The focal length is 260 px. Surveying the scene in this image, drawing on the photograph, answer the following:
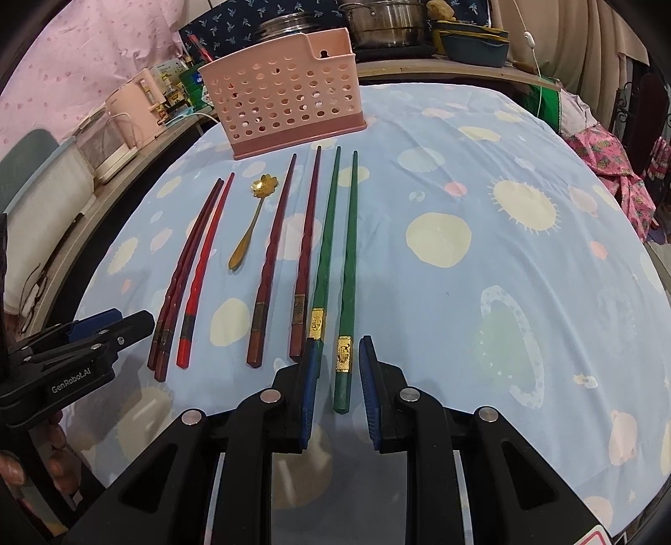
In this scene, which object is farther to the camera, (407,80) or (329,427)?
(407,80)

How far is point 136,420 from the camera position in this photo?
12.7cm

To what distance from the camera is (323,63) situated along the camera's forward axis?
218 mm

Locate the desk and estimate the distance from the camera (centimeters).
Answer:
(524, 294), 12.8 centimeters

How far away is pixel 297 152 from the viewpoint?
0.282 m

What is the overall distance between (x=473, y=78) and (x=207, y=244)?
0.769m

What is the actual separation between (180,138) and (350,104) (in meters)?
0.540

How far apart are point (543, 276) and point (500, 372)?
0.074 metres

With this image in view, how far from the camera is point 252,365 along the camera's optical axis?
0.137 m

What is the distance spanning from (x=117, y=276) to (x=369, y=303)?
0.301m

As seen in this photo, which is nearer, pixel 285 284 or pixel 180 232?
pixel 285 284

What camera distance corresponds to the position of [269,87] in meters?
0.233

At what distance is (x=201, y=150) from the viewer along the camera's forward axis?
1.260 feet

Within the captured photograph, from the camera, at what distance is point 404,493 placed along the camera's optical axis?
86 mm

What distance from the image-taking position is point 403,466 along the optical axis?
94 mm

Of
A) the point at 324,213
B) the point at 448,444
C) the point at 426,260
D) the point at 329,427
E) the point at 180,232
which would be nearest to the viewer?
the point at 448,444

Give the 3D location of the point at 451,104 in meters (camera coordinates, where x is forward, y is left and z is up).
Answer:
(0.318, -0.183, 0.287)

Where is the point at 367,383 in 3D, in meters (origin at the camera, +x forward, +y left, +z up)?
(0.092, -0.011, -0.038)
